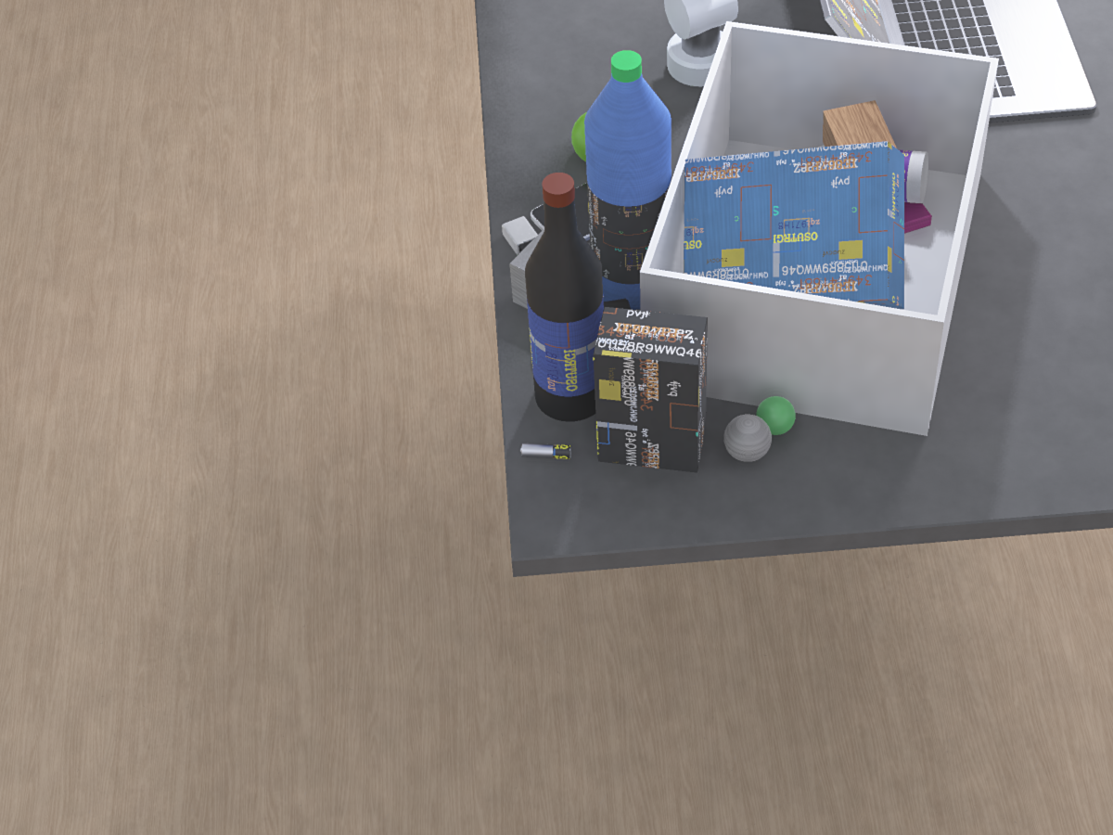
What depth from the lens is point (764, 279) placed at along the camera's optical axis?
2031 mm

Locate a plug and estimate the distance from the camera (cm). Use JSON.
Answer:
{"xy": [518, 234], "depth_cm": 224.1}

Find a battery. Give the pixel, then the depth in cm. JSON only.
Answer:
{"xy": [545, 451], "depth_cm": 204.2}

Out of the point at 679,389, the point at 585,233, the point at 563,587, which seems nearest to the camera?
the point at 679,389

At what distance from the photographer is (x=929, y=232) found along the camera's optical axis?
223.4 centimetres

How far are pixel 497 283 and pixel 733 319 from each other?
0.331 meters

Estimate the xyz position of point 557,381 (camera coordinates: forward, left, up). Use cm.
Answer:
(203.7, -0.1, 3.6)

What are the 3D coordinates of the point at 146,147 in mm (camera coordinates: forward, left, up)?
(3614, 740, 488)

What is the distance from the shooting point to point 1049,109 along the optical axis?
7.691 feet

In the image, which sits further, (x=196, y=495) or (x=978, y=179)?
(x=196, y=495)

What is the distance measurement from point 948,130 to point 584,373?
542 millimetres

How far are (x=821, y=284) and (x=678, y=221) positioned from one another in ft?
0.605

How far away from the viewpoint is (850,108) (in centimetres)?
220.7

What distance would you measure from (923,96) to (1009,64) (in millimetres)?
232

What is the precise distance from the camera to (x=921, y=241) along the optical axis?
2225 mm

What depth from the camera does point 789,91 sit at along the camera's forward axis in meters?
2.268

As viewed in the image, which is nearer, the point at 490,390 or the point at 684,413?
the point at 684,413

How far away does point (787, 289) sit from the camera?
2.019 meters

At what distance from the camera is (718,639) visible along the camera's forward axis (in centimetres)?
287.0
